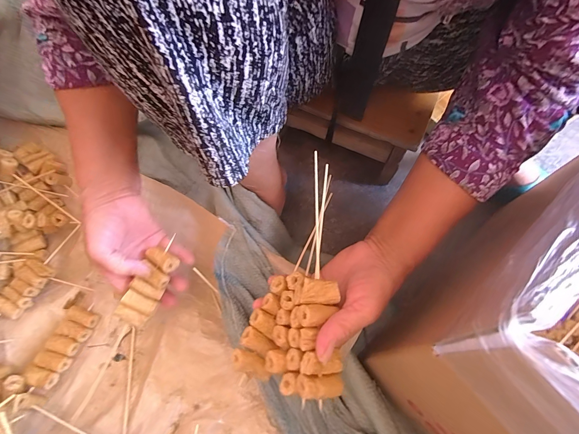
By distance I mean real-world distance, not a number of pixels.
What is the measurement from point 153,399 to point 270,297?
0.226 metres

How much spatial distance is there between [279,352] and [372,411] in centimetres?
15.2

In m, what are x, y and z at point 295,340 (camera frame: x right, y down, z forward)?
(0.006, 0.113, 0.269)

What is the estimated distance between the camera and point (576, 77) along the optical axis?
21.8 cm

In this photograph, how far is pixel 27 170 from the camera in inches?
18.64

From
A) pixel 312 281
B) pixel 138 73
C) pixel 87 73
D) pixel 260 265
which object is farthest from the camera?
pixel 260 265

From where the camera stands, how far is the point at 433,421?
0.940 feet

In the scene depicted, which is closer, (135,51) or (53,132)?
(135,51)

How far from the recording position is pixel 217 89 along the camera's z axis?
7.66 inches

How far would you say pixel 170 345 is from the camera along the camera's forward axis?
1.292 feet

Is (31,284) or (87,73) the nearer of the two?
(87,73)

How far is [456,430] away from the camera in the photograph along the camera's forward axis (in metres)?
0.252

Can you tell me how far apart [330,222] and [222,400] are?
12.13 inches

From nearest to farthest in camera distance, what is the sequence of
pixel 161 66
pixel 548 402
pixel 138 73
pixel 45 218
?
pixel 548 402, pixel 161 66, pixel 138 73, pixel 45 218

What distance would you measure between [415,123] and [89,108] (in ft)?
1.413

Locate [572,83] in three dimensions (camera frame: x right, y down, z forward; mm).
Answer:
(214, -101, 223)

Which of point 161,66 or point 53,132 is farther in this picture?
point 53,132

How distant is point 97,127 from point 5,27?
0.282 metres

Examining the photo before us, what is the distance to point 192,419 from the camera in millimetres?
371

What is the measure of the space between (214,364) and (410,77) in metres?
0.460

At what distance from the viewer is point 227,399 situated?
379 millimetres

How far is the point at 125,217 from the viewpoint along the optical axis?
0.328 meters

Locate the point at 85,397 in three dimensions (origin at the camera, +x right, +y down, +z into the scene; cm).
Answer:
(-26.4, 23.4, 38.3)
